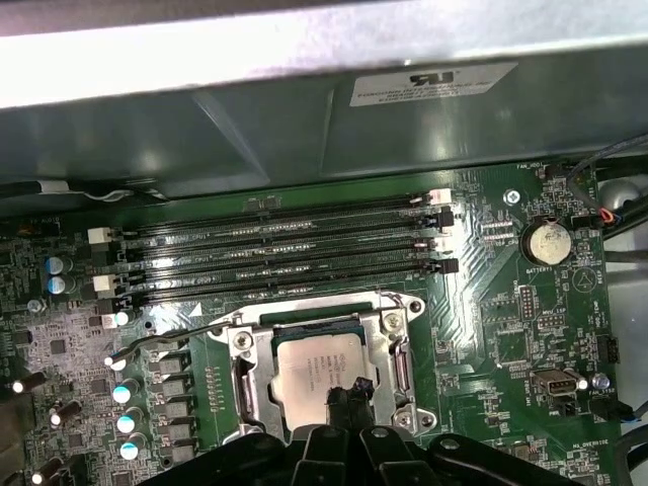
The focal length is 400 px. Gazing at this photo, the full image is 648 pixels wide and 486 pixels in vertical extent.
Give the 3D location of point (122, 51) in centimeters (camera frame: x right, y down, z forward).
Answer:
(-2.0, -2.0, 3.9)

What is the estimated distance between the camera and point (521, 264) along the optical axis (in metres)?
0.20

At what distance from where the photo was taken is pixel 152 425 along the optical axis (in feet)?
0.62

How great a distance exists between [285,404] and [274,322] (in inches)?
1.50

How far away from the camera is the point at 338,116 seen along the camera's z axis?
95mm

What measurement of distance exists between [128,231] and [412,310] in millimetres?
138

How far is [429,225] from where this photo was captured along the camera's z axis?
0.588ft

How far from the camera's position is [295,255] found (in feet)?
0.62

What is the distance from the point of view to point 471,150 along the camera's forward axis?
155 millimetres

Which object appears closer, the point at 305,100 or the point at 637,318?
the point at 305,100

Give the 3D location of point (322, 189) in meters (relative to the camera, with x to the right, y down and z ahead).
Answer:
(0.000, -0.028, 0.189)

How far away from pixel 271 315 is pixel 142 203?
8.0 centimetres

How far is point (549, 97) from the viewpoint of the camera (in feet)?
0.32

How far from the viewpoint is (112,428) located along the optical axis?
190 mm

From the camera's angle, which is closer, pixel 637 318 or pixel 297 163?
pixel 297 163

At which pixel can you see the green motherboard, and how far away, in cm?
(485,304), 19.4 cm

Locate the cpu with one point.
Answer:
[309, 366]

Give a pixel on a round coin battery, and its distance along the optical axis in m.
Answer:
(551,243), 0.188 m

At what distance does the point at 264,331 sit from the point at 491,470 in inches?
4.48

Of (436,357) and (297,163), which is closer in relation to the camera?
(297,163)
